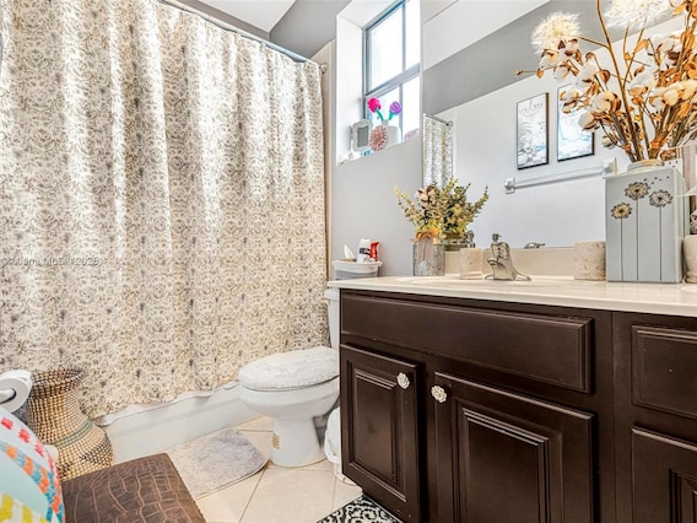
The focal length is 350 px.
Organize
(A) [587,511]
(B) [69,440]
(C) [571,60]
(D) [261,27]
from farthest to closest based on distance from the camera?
(D) [261,27], (B) [69,440], (C) [571,60], (A) [587,511]

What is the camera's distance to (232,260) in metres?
1.92

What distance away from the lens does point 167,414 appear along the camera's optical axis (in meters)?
1.71

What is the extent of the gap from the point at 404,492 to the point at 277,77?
219 centimetres

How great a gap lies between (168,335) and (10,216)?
79 cm

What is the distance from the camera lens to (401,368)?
3.41ft

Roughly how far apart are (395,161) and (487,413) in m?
1.32

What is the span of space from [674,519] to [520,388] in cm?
29

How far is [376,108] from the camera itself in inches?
80.8

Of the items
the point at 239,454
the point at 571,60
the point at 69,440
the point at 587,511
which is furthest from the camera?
the point at 239,454

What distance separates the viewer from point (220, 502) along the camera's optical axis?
4.34 ft

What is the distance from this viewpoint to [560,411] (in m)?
0.73

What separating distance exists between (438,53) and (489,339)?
1.38 m

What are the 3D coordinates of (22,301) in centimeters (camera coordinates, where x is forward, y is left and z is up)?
(132, 130, -16)

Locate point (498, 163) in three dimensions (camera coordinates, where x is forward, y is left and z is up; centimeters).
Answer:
(138, -58, 38)

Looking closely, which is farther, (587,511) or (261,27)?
(261,27)

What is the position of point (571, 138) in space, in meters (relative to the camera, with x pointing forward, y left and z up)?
(1.19, -0.74, 0.41)

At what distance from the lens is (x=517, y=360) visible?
0.78m

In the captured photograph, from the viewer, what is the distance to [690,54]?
915mm

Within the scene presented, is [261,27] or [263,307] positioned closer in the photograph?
[263,307]

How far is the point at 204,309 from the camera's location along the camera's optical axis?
1.80 m

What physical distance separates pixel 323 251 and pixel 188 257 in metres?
0.84
